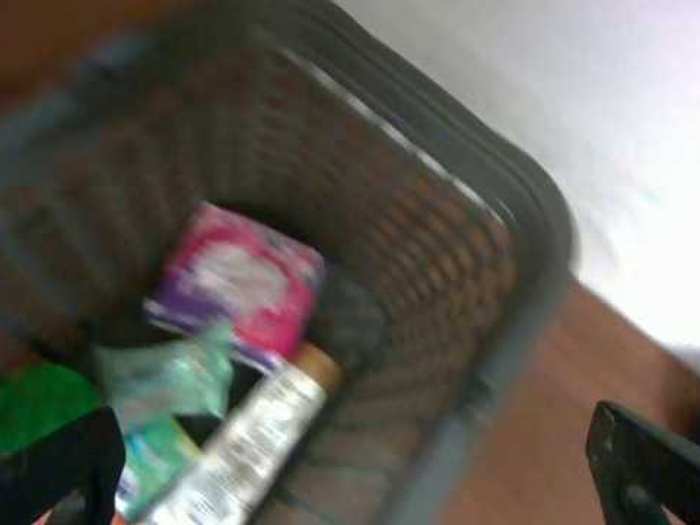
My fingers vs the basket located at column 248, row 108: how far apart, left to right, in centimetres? Looks like 9.4 centimetres to the left.
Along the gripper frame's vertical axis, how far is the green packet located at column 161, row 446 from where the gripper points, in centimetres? The gripper should go 24.4 centimetres down.
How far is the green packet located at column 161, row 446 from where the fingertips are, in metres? Approximately 0.369 metres.
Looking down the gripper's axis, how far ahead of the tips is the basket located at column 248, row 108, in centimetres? Roughly 35.1 centimetres.
